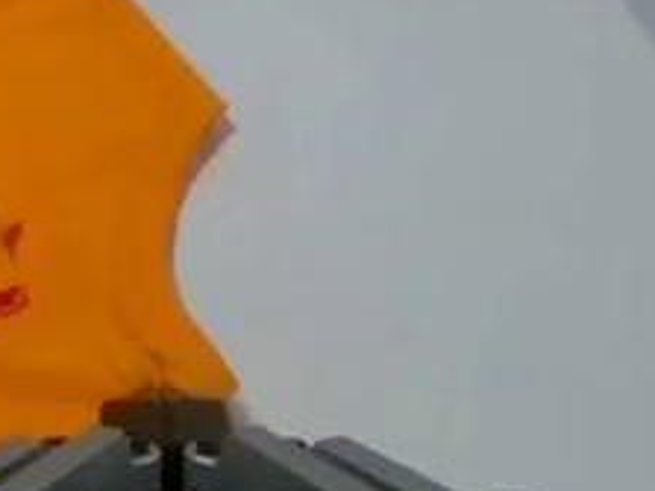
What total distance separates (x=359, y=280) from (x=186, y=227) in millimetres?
62

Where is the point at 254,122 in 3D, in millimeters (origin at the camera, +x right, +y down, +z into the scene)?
(-29, -48, 375)

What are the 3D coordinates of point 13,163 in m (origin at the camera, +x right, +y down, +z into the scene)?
(-0.118, -0.031, 0.348)

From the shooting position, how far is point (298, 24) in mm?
426

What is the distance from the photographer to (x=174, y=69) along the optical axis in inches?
15.33

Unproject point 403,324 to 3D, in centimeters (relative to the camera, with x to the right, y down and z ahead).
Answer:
(2.1, 2.3, 30.2)

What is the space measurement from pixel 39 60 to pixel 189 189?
10.8 centimetres

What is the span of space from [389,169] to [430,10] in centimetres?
11.1

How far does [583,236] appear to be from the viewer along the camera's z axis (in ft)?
1.092

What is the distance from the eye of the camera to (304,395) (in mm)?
282

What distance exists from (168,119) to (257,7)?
97mm

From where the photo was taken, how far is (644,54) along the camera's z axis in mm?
410

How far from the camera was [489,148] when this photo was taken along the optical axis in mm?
365

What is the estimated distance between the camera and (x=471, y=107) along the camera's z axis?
0.383 m

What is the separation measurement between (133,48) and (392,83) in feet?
0.355

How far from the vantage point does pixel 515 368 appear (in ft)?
0.959

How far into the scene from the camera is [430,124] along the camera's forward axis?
0.375 metres

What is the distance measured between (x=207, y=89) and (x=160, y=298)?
0.368 ft
